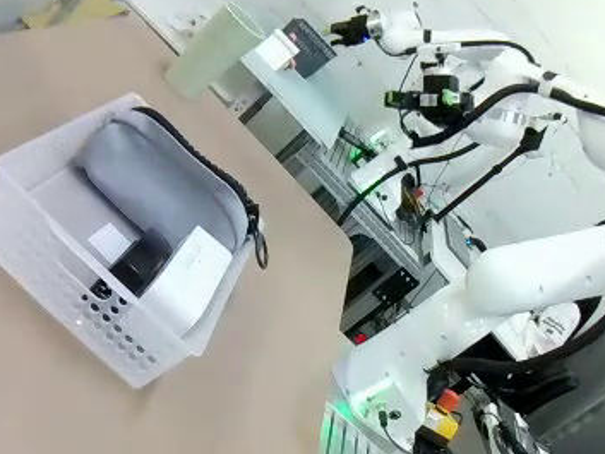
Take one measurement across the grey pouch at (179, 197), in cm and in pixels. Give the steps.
Real size ≈ 18.8 cm
Edge pixels: (101, 129), (238, 249)
Apparent size = √((238 − 101)² + (249 − 129)²) = 182 px
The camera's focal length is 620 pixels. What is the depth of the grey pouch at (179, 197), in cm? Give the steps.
Depth = focal length × real size / apparent size = 620 × 18.8 / 182 = 64.0 cm
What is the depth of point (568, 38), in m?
2.872
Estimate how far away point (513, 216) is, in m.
3.468
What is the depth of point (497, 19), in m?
2.896
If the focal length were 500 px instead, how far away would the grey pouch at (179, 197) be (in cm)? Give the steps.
Depth = focal length × real size / apparent size = 500 × 18.8 / 182 = 51.6 cm
